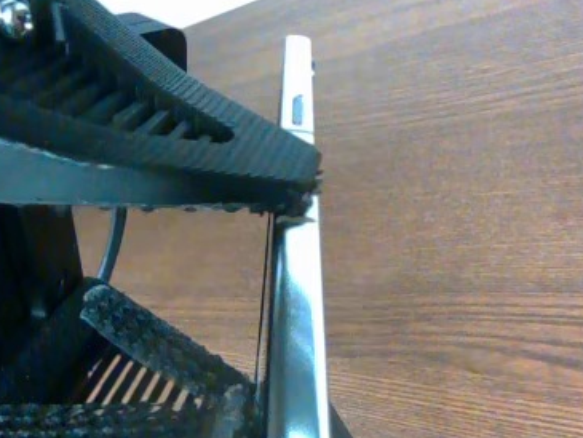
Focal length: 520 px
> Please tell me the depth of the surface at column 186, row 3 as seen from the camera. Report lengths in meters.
0.676
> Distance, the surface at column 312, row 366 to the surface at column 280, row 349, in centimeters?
0.5
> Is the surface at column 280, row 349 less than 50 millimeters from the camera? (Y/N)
N
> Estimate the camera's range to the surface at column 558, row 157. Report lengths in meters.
0.307
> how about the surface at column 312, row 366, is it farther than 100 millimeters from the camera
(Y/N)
N
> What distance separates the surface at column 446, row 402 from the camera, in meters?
0.259
